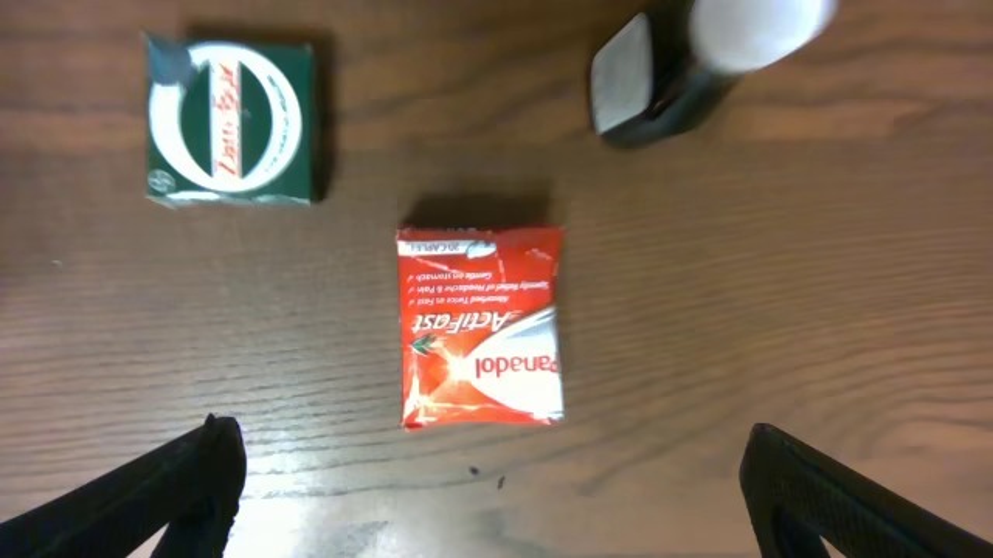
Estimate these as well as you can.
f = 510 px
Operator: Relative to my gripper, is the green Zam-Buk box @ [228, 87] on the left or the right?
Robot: Left.
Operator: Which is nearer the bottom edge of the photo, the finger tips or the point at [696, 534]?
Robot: The point at [696, 534].
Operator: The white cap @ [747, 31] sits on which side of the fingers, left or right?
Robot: Right.
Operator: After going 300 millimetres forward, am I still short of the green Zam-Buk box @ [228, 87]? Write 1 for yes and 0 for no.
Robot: 0
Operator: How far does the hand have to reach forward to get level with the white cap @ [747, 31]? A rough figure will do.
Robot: 3 inches.
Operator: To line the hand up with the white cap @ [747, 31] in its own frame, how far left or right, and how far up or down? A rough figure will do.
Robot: 3 inches to the right and 3 inches up.
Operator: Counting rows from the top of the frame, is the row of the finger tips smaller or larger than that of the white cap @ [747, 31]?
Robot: Larger.
